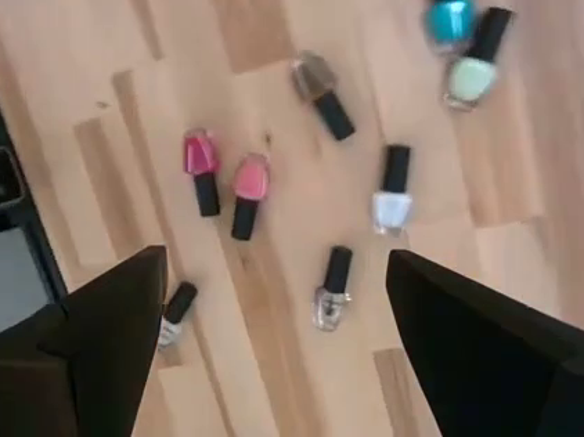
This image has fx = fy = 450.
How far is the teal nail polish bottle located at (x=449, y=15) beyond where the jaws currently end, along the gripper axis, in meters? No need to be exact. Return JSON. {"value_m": 0.19}
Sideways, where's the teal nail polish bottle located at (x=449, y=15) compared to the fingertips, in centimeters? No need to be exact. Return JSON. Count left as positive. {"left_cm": -12}
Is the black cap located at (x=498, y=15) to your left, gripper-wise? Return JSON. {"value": false}
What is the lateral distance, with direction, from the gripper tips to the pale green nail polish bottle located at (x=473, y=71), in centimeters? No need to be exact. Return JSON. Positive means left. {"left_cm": -14}
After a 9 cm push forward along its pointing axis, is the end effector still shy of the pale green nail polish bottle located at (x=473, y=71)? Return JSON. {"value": true}
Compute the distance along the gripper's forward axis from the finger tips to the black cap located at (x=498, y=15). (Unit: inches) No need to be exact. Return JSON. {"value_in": 8}
